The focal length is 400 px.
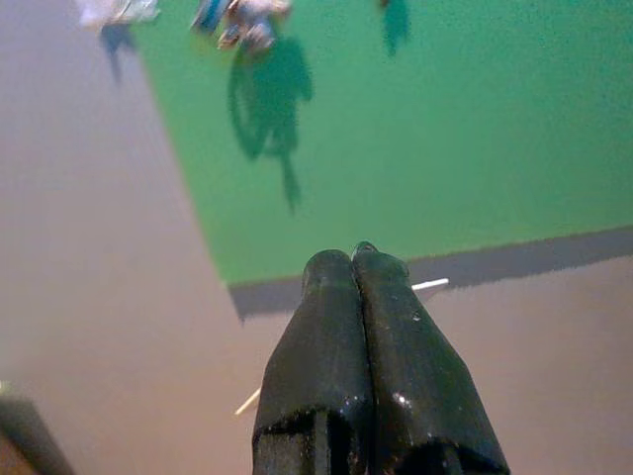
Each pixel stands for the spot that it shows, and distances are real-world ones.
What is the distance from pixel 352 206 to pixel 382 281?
11.60 inches

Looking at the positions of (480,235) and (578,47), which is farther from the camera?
(480,235)

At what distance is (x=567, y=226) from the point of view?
1.274ft

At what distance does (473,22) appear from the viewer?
0.952 ft

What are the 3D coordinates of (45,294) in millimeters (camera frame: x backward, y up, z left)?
(-446, -64, 304)

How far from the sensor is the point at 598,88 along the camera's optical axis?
1.036 ft

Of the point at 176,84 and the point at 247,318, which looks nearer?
the point at 176,84

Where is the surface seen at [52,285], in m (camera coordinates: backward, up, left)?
(-0.438, -0.053, 0.292)

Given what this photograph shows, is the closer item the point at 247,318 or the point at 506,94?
the point at 506,94

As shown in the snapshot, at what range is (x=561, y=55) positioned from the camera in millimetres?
303

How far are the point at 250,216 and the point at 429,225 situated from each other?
170 millimetres

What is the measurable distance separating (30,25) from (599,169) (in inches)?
18.58

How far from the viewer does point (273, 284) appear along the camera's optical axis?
429 mm

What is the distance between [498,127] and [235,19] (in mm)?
221

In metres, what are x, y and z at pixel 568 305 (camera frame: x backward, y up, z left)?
(-0.454, -0.077, -0.281)

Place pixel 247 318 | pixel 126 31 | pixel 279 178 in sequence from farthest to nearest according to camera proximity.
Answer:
pixel 247 318 → pixel 279 178 → pixel 126 31

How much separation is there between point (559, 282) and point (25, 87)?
534mm

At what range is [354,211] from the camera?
37.3 cm

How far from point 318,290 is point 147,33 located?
0.30m

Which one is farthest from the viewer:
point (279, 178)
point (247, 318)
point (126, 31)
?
point (247, 318)

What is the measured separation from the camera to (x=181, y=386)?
1.756 feet

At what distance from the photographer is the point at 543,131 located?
33.4cm

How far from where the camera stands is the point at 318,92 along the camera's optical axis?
31.5cm
